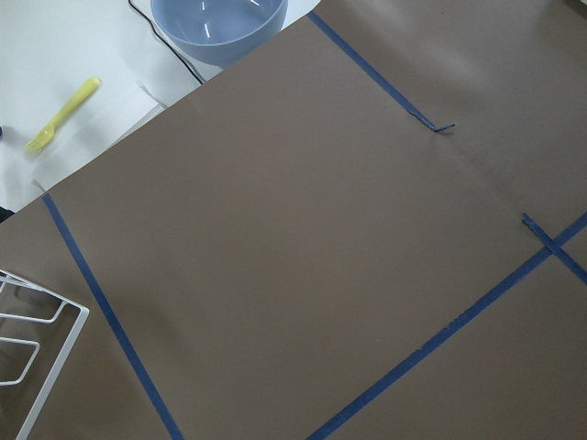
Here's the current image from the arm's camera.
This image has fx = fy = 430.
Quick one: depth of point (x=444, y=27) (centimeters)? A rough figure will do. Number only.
51
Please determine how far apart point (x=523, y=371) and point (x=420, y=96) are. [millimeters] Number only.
304
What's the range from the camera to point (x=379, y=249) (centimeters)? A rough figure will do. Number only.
44
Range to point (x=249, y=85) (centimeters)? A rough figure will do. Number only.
52
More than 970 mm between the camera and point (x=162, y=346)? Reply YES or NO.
NO
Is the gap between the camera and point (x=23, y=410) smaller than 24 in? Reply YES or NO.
YES
